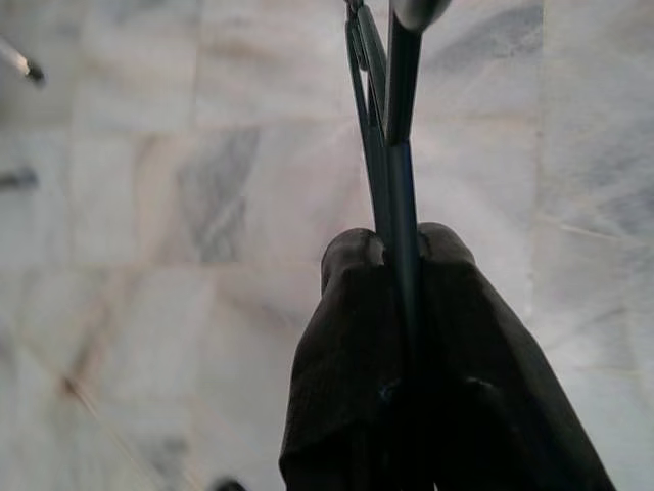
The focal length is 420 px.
**How far is pixel (97,388) from me, looking through this camera? Tell me briefly.**
Depth: 76 centimeters.

**Distance, pixel (97,388) to pixel (7,106)? Tell me briefly.**
~62 centimeters

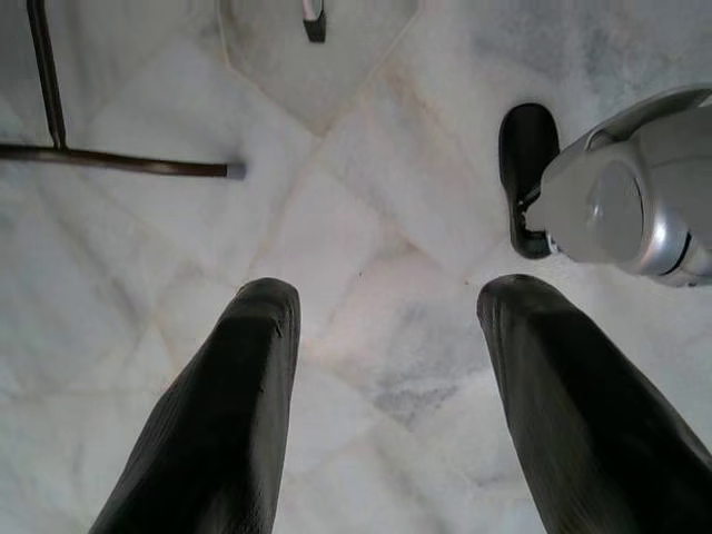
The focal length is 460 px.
**How far is pixel (567,36) from me, looking through this camera? Tell me briefly.**
Depth: 53 centimeters.

**Distance, pixel (477,126) to the marble floor at (368,221)? Tell me briefly.**
~19 centimeters

